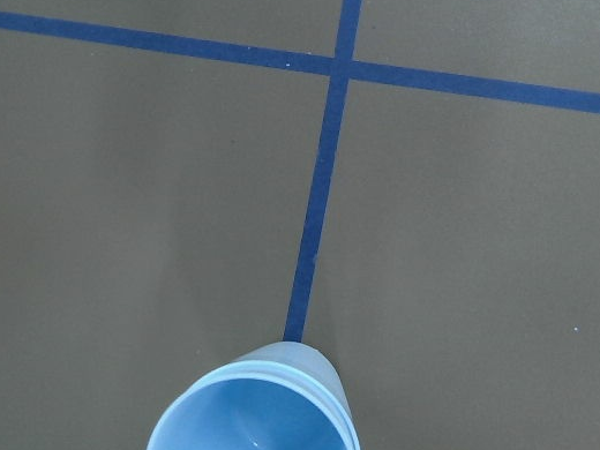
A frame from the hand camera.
Query: Find the real distance, not the image one, between the surface at (297, 276) and the surface at (27, 104).
Result: 18.3 centimetres
Query: Quick sanity check: the surface at (392, 426) more than 70 centimetres out from the camera? Reply YES or NO.
Result: NO
Query: Depth estimate for the surface at (458, 428), please.
Result: 27.5 centimetres
Query: Find the distance between the surface at (155, 145) and the camera.
Result: 29.4 centimetres
